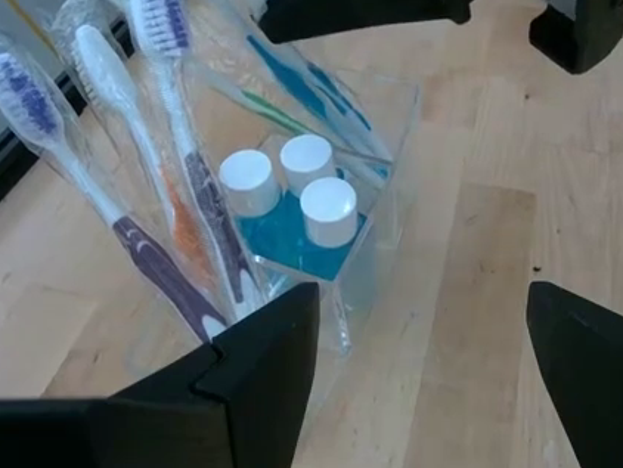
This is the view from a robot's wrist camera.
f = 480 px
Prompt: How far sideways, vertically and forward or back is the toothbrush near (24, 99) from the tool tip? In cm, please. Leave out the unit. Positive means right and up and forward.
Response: (-11.9, 3.9, 5.2)

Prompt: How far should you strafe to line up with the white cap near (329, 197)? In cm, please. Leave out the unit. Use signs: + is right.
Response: -2.9

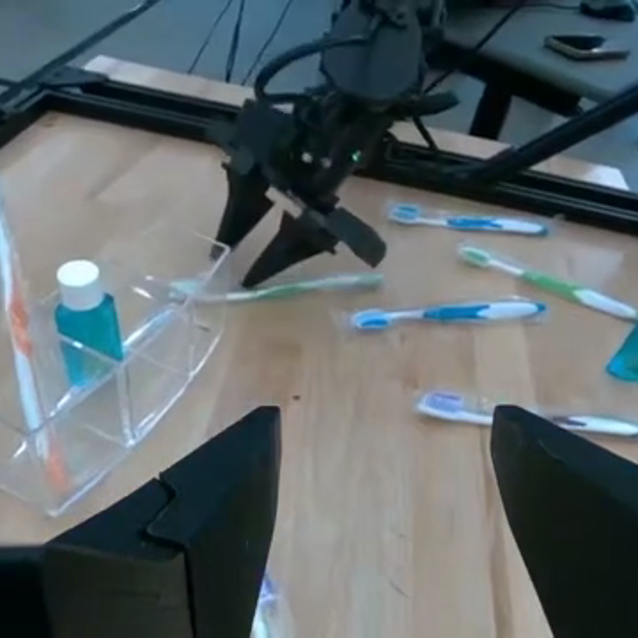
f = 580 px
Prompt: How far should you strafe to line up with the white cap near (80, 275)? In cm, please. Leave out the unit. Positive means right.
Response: -14.9

